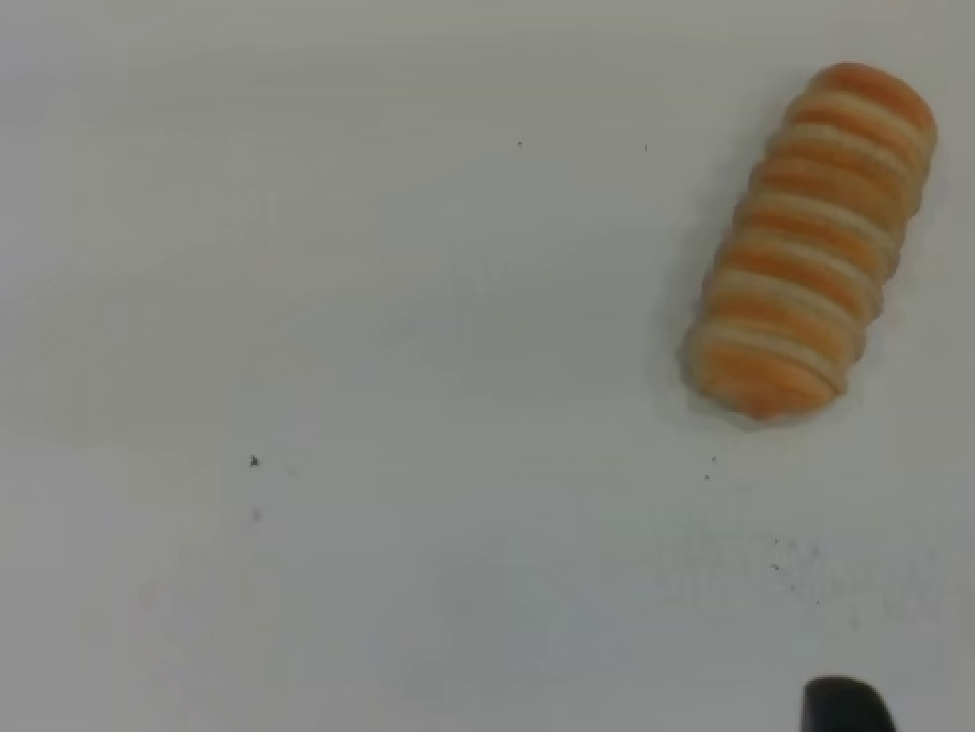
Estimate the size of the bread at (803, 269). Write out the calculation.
True span ≈ 14.7 cm
Opposite edges: (744, 412), (885, 74)
Span in pixels = √((885 − 744)² + (412 − 74)²) = 366 px
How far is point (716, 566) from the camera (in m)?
0.450
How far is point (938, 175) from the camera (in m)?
0.506
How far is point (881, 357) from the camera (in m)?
0.480
